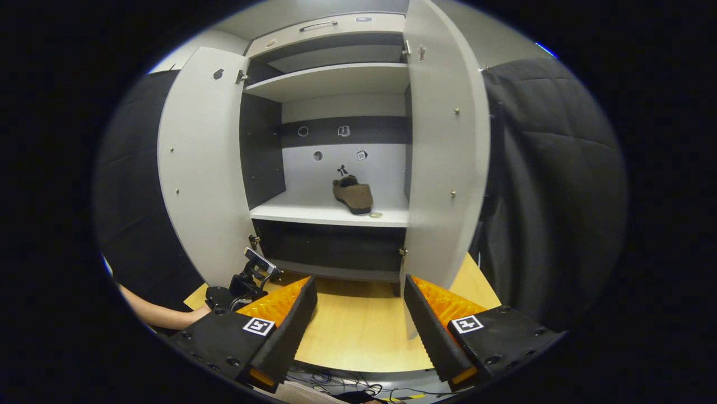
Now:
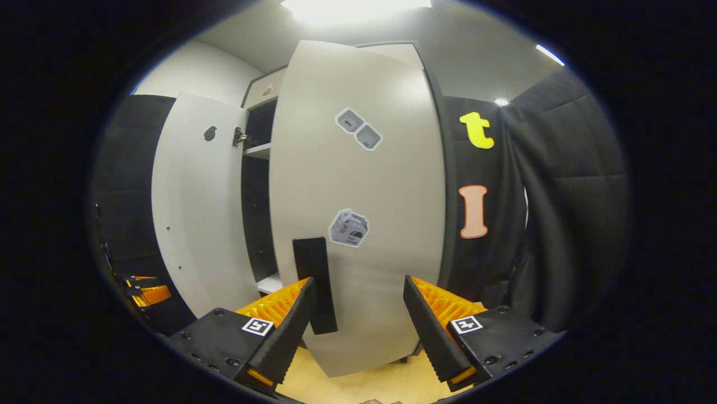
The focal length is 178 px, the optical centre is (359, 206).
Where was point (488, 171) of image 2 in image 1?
hidden
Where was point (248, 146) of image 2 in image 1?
[248, 84]
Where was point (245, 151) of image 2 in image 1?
[245, 88]
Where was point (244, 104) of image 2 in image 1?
[246, 54]
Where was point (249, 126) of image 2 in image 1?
[250, 70]
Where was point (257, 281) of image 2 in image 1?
[251, 209]
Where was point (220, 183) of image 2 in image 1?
[224, 113]
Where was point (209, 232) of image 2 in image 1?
[211, 155]
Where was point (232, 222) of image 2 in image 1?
[231, 149]
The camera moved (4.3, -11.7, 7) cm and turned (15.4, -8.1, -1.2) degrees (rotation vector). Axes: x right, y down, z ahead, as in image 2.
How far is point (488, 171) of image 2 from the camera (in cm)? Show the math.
In image 1: hidden, so can't triangulate
Estimated depth ≈ 74.2 cm
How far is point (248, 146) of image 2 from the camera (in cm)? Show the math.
In image 1: (248, 84)
Lens distortion: too large to triangulate
Estimated depth ≈ 40.6 cm
